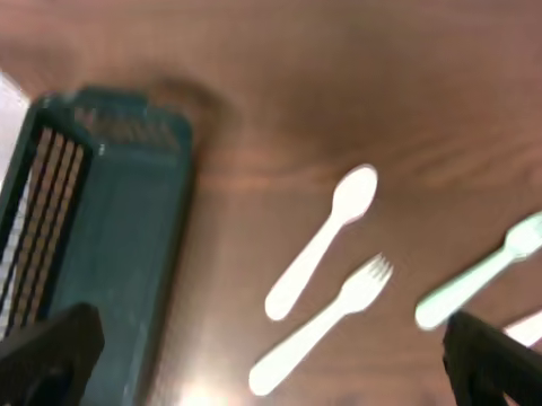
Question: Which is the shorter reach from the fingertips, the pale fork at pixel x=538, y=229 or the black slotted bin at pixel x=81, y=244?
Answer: black slotted bin

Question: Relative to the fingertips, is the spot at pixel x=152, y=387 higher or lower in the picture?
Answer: lower

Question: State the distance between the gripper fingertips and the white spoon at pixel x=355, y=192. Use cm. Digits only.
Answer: 26.8

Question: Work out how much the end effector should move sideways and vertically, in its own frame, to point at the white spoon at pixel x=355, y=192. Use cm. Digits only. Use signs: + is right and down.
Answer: 7.9, 6.5

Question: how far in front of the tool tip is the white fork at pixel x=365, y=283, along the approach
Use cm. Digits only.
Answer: 20.3

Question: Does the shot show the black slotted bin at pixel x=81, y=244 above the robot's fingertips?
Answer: yes

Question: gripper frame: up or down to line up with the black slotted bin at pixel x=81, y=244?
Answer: down

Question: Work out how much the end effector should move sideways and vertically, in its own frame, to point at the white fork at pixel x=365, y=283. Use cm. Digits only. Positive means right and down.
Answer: 8.6, 13.7

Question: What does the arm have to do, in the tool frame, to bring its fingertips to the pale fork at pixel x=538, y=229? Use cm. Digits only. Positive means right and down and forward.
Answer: 25.2, 9.6, 23.2

